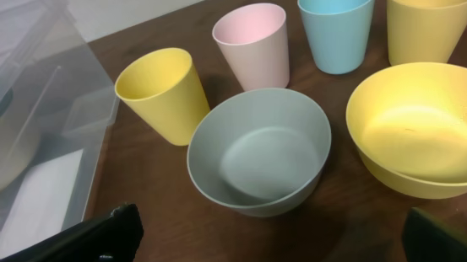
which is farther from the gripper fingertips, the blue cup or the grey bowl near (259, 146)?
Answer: The blue cup
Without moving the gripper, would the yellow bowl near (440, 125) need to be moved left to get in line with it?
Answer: Yes
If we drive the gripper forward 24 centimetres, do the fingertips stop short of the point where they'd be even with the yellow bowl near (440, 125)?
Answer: No
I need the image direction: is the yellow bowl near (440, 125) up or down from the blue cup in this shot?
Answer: Down
